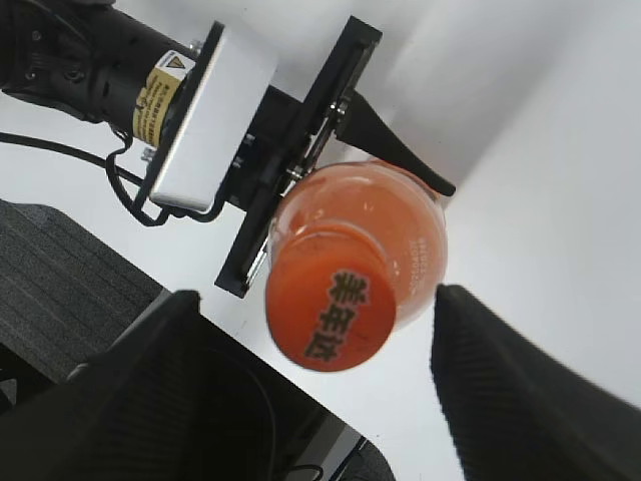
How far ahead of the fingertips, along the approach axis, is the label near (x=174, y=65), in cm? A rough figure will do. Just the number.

15

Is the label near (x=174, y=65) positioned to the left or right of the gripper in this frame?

left

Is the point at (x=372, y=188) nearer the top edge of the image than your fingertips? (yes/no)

yes

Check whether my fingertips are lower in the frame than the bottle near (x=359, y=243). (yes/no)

yes

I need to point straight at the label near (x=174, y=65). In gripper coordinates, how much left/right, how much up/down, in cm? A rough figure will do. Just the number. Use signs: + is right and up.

-7, 4

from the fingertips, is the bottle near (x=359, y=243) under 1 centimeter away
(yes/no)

no

